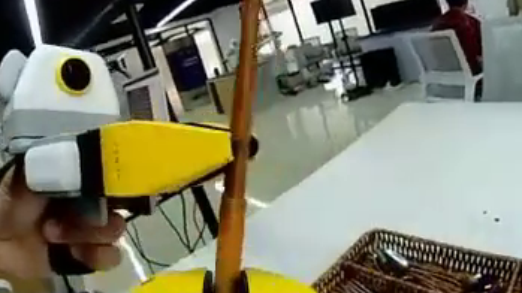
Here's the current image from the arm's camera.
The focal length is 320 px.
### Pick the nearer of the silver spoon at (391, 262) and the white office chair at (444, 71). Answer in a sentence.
Comparing the silver spoon at (391, 262) with the white office chair at (444, 71), the nearer to the camera is the silver spoon.

